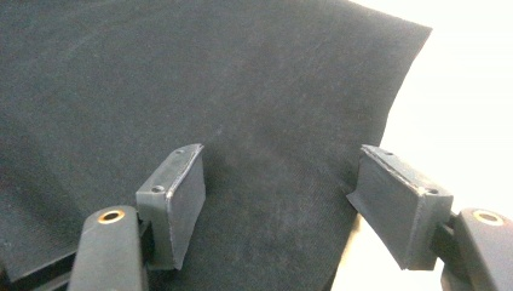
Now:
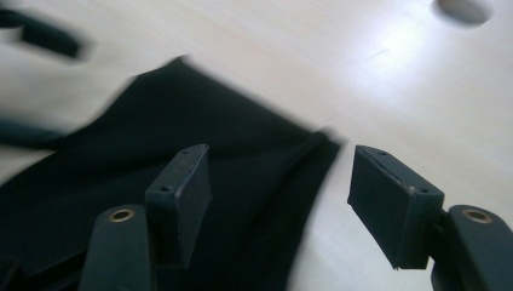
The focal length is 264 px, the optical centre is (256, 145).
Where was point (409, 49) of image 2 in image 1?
out of view
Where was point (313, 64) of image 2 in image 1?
out of view
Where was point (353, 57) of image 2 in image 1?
out of view
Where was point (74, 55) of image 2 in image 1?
moved
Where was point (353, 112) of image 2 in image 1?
out of view
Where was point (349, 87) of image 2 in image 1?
out of view
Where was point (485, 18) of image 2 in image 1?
out of view
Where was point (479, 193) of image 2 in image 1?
out of view
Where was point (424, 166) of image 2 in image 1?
out of view
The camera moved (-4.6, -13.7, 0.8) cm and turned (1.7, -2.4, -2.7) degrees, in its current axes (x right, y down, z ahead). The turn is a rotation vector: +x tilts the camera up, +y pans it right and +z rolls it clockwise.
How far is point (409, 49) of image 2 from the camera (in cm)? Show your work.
In image 1: out of view, so can't triangulate
Depth by eye ≈ 23.0 cm
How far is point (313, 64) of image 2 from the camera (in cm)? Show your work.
In image 1: out of view, so can't triangulate
Depth by eye ≈ 22.3 cm
